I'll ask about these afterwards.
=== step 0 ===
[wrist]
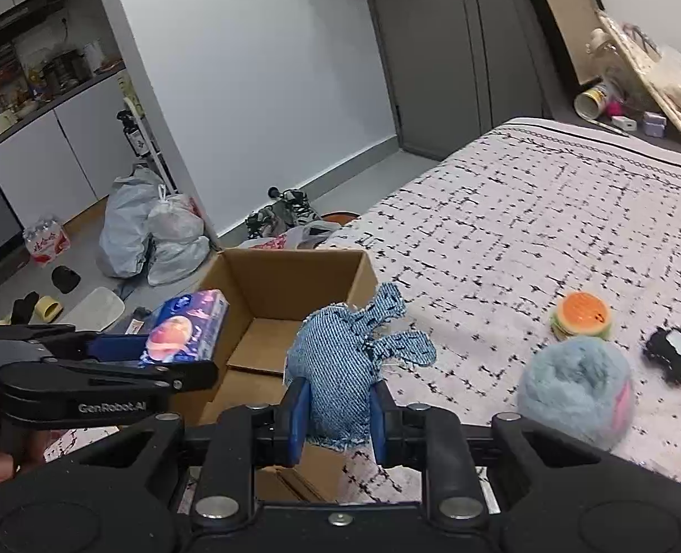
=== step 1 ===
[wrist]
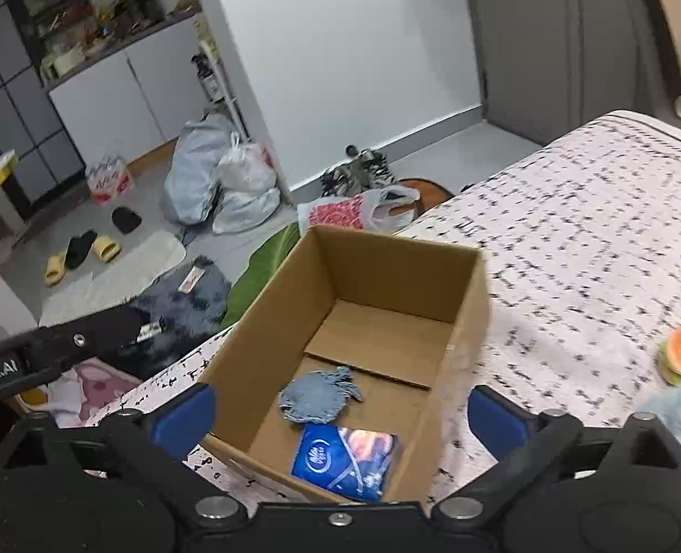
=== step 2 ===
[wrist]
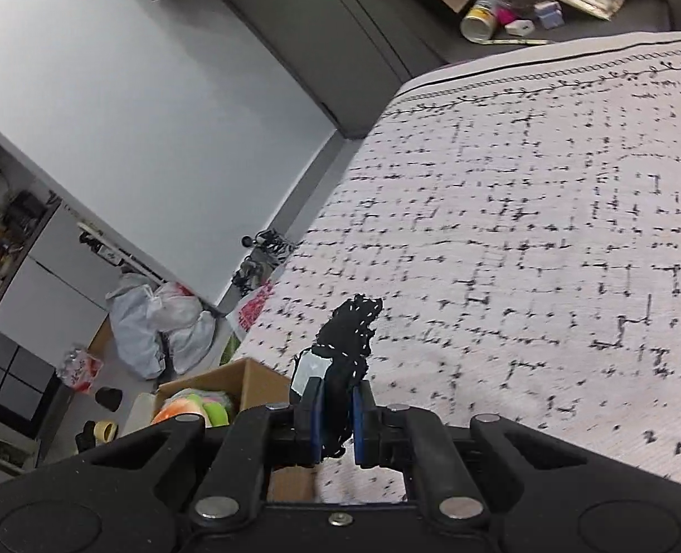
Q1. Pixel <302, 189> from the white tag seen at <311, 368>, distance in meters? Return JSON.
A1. {"value_m": 1.58}

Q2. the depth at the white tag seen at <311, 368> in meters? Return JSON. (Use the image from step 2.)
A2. {"value_m": 0.15}

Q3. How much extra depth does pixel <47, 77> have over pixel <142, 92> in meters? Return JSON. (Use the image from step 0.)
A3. {"value_m": 0.69}

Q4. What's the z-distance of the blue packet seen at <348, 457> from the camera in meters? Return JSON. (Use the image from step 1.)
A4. {"value_m": 0.28}

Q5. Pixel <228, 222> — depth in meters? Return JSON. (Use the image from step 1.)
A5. {"value_m": 1.43}

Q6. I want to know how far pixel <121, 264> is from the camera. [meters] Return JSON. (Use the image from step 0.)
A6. {"value_m": 1.40}

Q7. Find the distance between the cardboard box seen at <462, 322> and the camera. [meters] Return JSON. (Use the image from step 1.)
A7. {"value_m": 0.26}

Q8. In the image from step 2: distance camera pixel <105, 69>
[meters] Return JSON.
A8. {"value_m": 1.10}

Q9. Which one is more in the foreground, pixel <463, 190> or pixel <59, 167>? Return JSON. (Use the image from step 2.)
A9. {"value": "pixel <463, 190>"}

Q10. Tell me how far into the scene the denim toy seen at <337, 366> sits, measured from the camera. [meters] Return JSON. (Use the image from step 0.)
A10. {"value_m": 0.14}

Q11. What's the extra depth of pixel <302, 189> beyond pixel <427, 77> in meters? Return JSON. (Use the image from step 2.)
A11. {"value_m": 1.04}

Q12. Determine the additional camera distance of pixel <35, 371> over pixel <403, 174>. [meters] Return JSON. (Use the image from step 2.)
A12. {"value_m": 1.87}

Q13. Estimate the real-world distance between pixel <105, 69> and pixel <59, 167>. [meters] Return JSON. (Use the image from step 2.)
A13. {"value_m": 0.36}

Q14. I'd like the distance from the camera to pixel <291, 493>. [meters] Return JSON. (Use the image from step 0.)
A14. {"value_m": 0.23}

